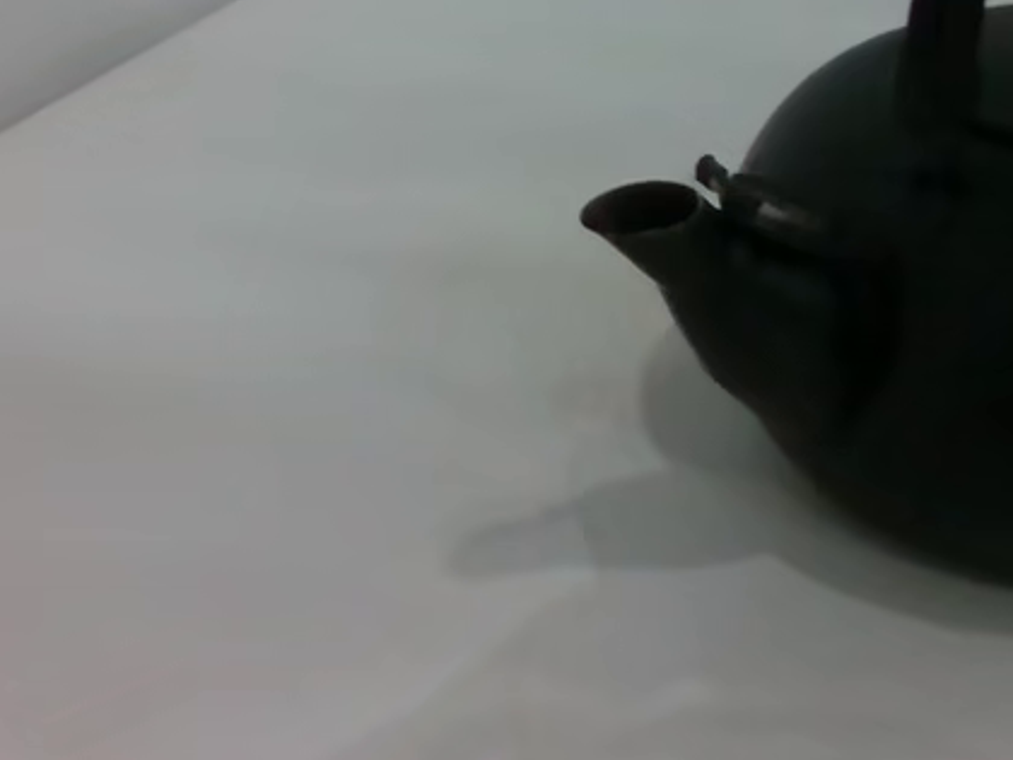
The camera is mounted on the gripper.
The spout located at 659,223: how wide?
roughly 2.0 cm
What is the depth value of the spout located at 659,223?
roughly 24.2 cm
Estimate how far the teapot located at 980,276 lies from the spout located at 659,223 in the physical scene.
roughly 6.0 cm
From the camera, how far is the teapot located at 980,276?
roughly 25.7 cm
